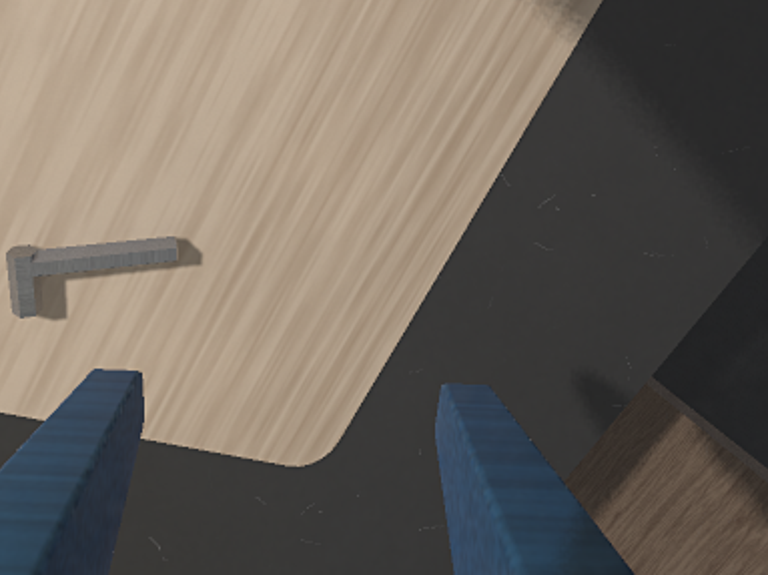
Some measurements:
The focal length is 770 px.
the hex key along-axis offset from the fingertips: 14.7 cm
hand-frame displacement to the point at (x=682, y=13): Right: 15.5 cm, up: 0.1 cm, forward: 24.8 cm
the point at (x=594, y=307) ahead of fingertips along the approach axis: 24.2 cm
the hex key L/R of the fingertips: Left
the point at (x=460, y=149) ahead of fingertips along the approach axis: 21.0 cm
